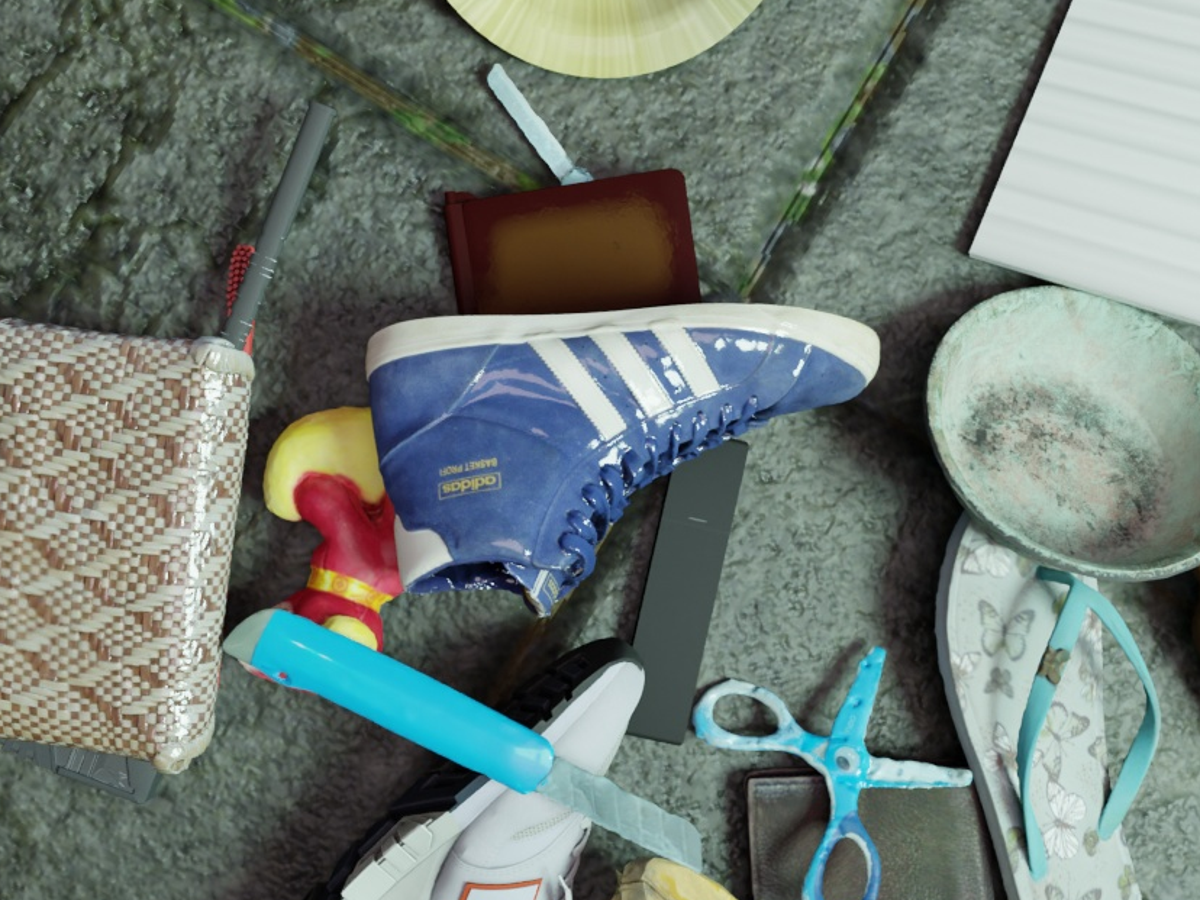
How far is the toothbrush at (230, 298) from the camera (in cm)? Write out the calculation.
Opposite edges: (247, 244), (247, 674)
Real size parallel to the image plane ≈ 19.9 cm
Size in pixels = 674 − 244 = 430 px
Focal length ≈ 1330 px
Depth = focal length × real size ÷ size in pixels = 1330 × 19.9 ÷ 430 = 61.6 cm
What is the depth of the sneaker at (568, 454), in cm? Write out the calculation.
Opposite edges: (367, 387), (880, 361)
Real size parallel to the image plane ≈ 22.3 cm
Size in pixels = √((880 − 367)² + (387 − 361)²) = 514 px
Depth = focal length × real size ÷ size in pixels = 1330 × 22.3 ÷ 514 = 57.7 cm
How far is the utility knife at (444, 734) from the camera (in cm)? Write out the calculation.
Opposite edges: (236, 625), (700, 842)
Real size parallel to the image plane ≈ 21.0 cm
Size in pixels = √((700 − 236)² + (842 − 625)²) = 512 px
Depth = focal length × real size ÷ size in pixels = 1330 × 21.0 ÷ 512 = 54.6 cm
